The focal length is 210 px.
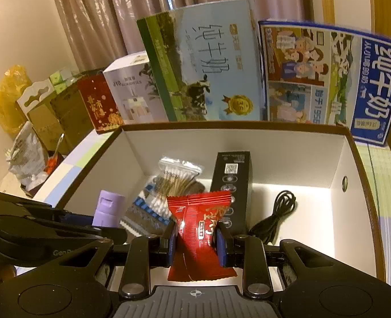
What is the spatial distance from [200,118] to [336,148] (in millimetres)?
278

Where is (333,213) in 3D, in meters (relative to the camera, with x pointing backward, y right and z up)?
(-0.252, 0.197, -0.073)

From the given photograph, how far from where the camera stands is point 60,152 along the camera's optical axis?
1.06 meters

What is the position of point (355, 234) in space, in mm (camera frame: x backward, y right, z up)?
(-164, 164, -74)

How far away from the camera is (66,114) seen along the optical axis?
1016 mm

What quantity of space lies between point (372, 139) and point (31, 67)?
2.04m

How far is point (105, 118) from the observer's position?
0.54m

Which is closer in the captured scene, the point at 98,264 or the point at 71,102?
the point at 98,264

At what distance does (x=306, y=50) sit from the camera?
300mm

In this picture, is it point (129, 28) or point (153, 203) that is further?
point (129, 28)

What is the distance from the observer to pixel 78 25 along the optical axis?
1.33m

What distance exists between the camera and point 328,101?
1.109 ft

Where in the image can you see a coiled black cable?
[276, 215]

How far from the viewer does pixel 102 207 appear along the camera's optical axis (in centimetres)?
20.1

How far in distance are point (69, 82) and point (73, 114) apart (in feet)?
0.88

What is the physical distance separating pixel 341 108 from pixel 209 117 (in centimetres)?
27.0

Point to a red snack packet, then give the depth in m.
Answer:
(198,229), 0.125 m

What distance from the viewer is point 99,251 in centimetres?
7.4

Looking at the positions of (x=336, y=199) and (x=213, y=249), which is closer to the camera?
(x=213, y=249)
